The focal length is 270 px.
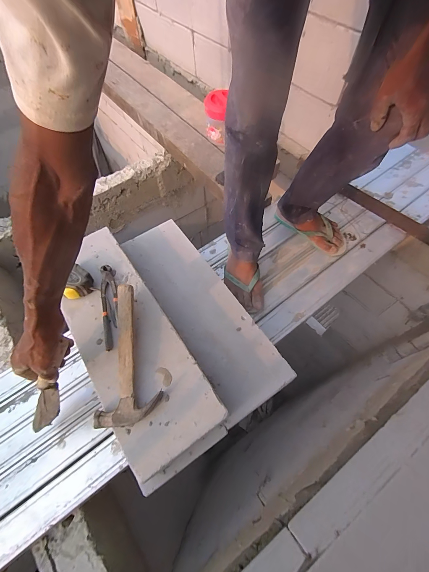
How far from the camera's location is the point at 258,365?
0.628 metres

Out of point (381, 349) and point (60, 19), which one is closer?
point (60, 19)

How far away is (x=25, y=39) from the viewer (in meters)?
0.189

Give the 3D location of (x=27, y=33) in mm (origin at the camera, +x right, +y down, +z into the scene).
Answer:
(-132, -177, 186)

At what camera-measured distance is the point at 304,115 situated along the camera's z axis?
99.7 cm

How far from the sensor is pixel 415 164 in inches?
39.59

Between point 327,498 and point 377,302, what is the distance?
0.966 m

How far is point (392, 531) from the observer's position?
31.2 cm

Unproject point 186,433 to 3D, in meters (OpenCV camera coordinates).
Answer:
(-0.052, 0.275, 0.497)

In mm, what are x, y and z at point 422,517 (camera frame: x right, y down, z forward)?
(234, 260, 299)

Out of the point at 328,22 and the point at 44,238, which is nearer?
the point at 44,238

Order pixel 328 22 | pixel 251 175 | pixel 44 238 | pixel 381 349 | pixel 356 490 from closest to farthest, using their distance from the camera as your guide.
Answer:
pixel 44 238 < pixel 356 490 < pixel 251 175 < pixel 328 22 < pixel 381 349

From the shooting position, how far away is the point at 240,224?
0.673 meters

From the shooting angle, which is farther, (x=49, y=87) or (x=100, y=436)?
(x=100, y=436)

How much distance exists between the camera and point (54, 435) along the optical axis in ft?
2.059

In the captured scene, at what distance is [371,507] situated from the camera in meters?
0.376

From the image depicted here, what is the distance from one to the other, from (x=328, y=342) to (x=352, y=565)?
63.60 inches

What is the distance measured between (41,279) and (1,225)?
83.3cm

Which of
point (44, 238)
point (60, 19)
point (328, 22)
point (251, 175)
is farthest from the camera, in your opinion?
point (328, 22)

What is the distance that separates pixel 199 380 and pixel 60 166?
1.418 feet

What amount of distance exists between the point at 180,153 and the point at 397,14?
2.529ft

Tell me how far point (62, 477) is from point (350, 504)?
1.910 ft

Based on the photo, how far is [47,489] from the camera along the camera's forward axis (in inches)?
22.77
